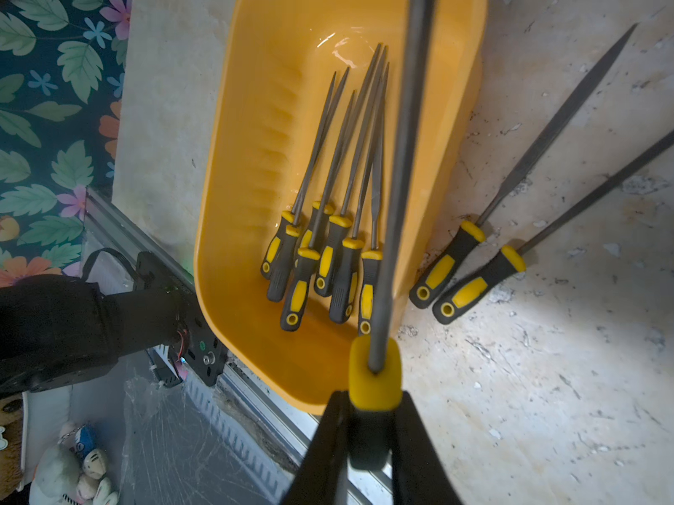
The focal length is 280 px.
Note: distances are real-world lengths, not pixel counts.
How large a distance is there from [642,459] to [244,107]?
29.9cm

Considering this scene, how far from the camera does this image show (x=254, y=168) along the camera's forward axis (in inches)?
8.81

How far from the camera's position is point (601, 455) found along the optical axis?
0.143 m

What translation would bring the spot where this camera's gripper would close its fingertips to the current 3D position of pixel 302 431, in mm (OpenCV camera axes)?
(-43, 103, 169)

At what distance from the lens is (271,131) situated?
221mm

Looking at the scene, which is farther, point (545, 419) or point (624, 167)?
point (545, 419)

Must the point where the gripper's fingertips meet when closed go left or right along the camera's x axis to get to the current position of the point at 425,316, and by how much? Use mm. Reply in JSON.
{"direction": "right", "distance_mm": 49}

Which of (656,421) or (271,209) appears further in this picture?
(271,209)

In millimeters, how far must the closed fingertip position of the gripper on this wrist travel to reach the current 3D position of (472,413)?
123

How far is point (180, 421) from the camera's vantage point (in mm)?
380

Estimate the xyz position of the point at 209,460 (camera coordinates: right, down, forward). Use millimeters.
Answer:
(-147, 227, 347)

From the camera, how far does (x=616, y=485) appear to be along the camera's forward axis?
14.1 centimetres

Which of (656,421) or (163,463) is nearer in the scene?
(656,421)

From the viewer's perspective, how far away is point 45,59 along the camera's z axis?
413 millimetres

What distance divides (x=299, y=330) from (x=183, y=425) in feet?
0.877

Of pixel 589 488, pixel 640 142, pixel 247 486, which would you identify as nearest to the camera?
pixel 640 142

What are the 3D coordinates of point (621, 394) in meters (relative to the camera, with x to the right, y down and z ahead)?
(0.147, 0.069, 0.137)

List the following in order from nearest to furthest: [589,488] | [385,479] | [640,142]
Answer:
[640,142]
[589,488]
[385,479]

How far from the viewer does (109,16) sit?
0.439 meters

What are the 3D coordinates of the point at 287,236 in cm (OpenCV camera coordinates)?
(-3.9, -1.3, 23.5)

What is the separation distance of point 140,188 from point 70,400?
48.6 centimetres

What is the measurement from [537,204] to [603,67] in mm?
69

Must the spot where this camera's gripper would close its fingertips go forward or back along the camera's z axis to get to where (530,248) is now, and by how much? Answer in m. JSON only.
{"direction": "forward", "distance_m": 0.060}

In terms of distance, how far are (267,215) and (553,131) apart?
0.208m

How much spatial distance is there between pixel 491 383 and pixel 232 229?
20.9 cm

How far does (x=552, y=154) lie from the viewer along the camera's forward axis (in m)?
0.146

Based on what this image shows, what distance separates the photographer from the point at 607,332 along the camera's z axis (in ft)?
0.454
